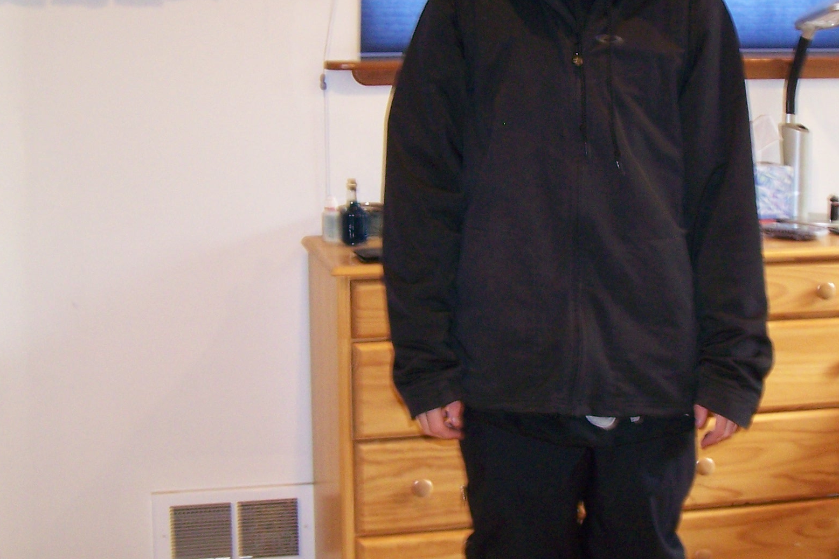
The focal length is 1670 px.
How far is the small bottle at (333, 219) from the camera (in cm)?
366.0
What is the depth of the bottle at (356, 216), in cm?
360.8
